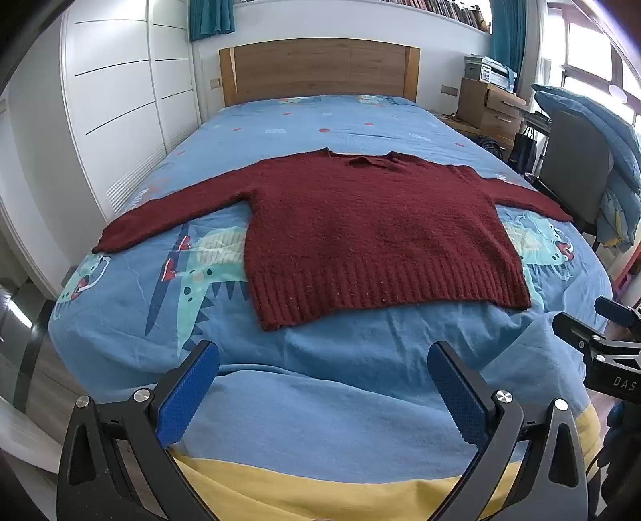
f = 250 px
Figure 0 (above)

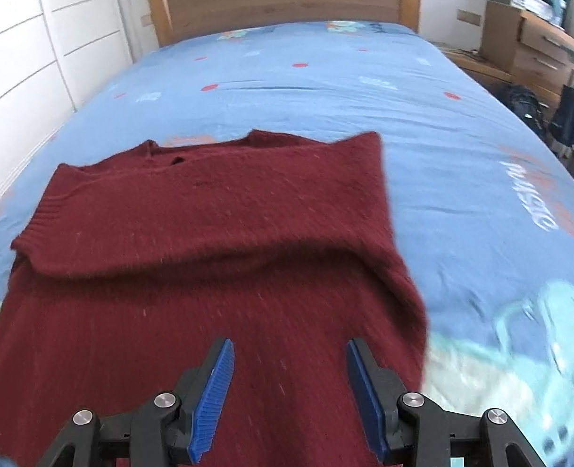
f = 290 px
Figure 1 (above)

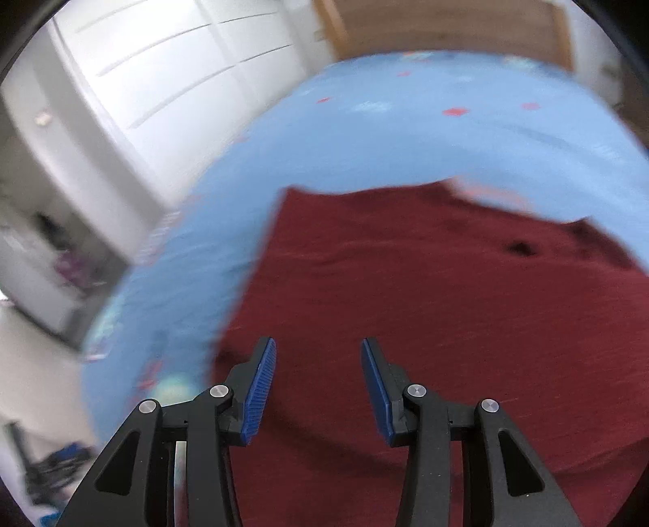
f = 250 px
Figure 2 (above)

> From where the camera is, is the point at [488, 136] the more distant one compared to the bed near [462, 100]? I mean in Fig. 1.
no
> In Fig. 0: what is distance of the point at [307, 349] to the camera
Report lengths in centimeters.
~27.6 centimeters
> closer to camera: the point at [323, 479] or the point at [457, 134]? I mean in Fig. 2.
the point at [323, 479]
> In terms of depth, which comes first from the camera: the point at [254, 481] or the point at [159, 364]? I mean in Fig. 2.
the point at [254, 481]
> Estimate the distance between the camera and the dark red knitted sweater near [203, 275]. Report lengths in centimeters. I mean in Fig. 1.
~24.8 centimeters
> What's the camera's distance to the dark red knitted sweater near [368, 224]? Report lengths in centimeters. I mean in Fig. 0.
~36.2 centimeters
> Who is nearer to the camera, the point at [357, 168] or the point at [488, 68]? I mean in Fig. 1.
the point at [357, 168]
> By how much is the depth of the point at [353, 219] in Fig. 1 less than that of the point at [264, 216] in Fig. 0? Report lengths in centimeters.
12.5 centimeters
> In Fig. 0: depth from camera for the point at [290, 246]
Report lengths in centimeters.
~34.6 centimeters
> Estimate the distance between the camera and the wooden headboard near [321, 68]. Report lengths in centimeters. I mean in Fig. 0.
~136.5 centimeters
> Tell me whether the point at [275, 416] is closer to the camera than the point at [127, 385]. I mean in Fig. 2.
yes
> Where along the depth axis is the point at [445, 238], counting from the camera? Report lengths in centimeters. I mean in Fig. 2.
~20.4 centimeters
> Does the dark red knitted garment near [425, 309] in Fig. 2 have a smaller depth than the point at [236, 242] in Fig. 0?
yes
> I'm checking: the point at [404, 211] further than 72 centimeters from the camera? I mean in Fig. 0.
no
